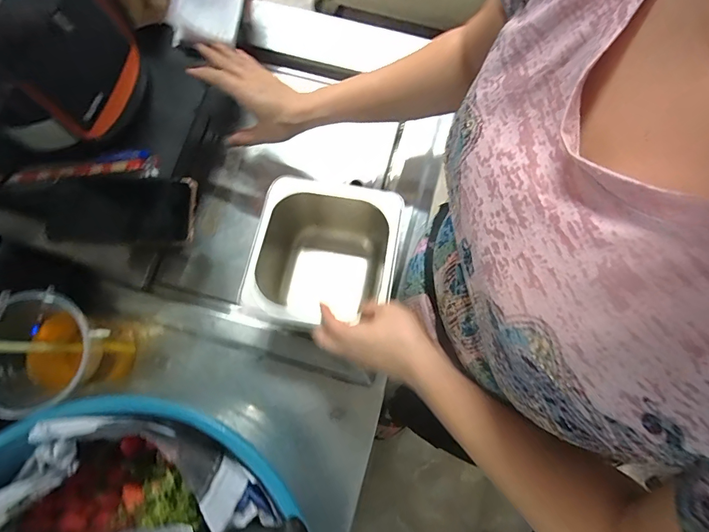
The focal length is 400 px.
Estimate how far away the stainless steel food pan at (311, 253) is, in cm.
49.2
